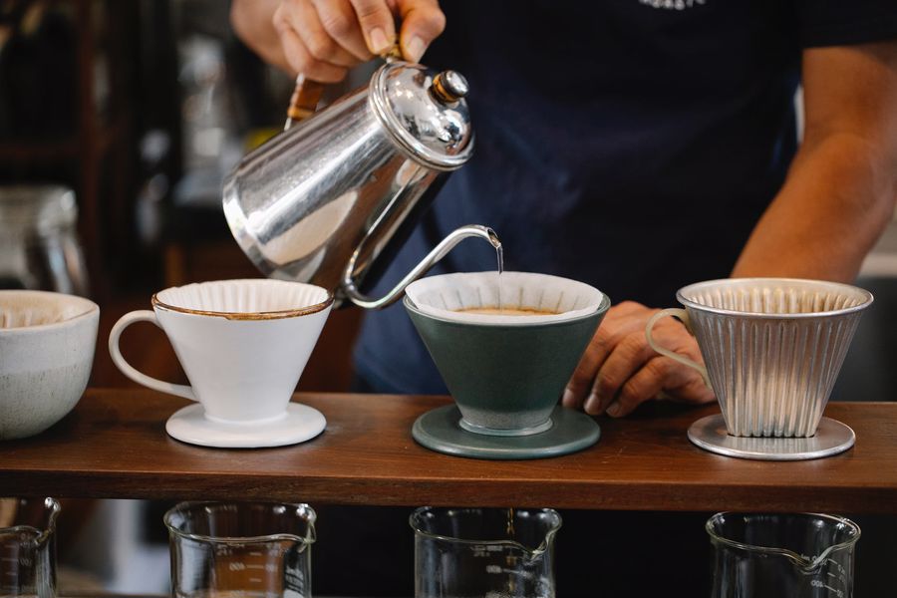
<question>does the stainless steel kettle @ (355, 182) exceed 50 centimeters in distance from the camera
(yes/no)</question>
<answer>yes</answer>
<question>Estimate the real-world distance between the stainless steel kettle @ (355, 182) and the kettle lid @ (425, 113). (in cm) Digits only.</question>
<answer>6.2</answer>
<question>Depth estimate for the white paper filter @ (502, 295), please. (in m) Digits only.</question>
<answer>1.053</answer>
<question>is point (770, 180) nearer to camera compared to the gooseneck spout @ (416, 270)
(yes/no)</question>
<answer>no</answer>
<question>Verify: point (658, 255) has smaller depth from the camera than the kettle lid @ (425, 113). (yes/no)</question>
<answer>no</answer>
